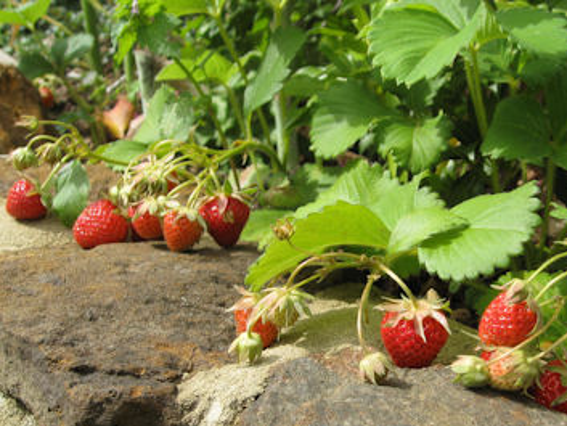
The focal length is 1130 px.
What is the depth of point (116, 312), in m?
0.489
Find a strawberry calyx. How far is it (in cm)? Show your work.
Position in the image: (416, 311)
Endpoints: (378, 307), (445, 311)
Size in the image = √((445 − 378)² + (311 − 307)²) = 67 px
True size ≈ 2.6 cm
Depth = focal length × true size / size in the image = 1130 × 2.6 / 67 = 43.9 cm
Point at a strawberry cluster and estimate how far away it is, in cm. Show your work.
Position in the image: (142, 204)
Endpoints: (10, 192), (248, 214)
Size in the image = √((248 − 10)² + (214 − 192)²) = 239 px
True size ≈ 11.8 cm
Depth = focal length × true size / size in the image = 1130 × 11.8 / 239 = 55.8 cm
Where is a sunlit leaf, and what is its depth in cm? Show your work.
Position in the image: (320, 240)
Endpoints: (248, 272), (376, 216)
Size in the image = √((376 − 248)² + (272 − 216)²) = 140 px
True size ≈ 5.6 cm
Depth = focal length × true size / size in the image = 1130 × 5.6 / 140 = 45.2 cm
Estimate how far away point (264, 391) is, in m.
0.425
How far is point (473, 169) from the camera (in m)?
0.559
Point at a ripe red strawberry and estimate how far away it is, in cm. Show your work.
Position in the image: (415, 330)
Endpoints: (399, 365), (431, 290)
Size in the image = √((431 − 399)² + (365 − 290)²) = 82 px
True size ≈ 3.1 cm
Depth = focal length × true size / size in the image = 1130 × 3.1 / 82 = 42.7 cm
